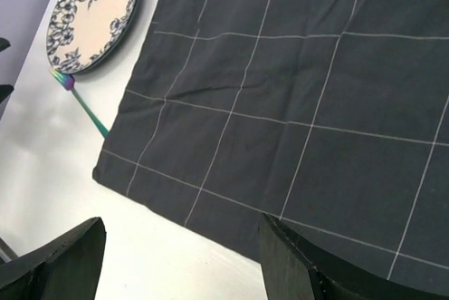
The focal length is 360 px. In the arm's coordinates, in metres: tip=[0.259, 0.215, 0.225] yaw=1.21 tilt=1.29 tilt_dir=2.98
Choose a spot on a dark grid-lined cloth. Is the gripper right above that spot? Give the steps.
Dark grid-lined cloth: pixel (303, 90)
Going straight down, the gripper lands at: (320, 265)
Gap right in the image ≈ 0.009 m (measured in the arm's xy plane; from this camera angle, the point appears left of the landing spot)
Gap up in the image ≈ 0.161 m
Image right, in the arm's axes = (cos(yaw), sin(yaw)) = (cos(1.21), sin(1.21)) = (0.353, 0.936)
Image up, in the arm's axes = (-sin(yaw), cos(yaw)) = (-0.936, 0.353)
Move = gap right × image right + gap up × image up = 0.009 × (0.353, 0.936) + 0.161 × (-0.936, 0.353) = (-0.148, 0.065) m
New position = tip + move = (0.259, 0.215) + (-0.148, 0.065) = (0.111, 0.280) m
Length of the move = √((-0.148)² + 0.065²) = 0.162 m
Lined up (within 0.02 m)? 0.162 ≥ 0.02, so no
